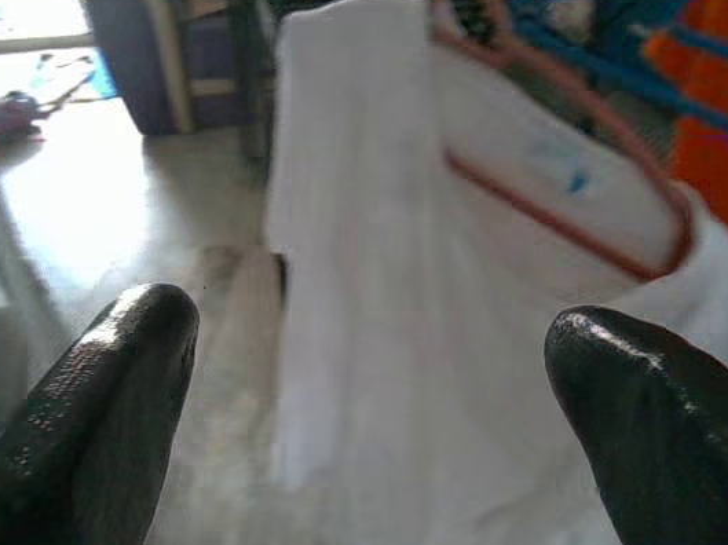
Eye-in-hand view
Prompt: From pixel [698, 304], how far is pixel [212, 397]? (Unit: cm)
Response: 83.4 cm or so.

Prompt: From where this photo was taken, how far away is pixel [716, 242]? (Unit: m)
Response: About 0.272 m.

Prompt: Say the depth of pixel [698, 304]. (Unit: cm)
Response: It's 27.8 cm away.

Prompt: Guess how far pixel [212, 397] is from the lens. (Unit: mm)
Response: The depth is 965 mm.

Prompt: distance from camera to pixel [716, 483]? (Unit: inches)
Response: Estimated at 2.5 in.

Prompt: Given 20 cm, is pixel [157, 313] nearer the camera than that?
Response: Yes.

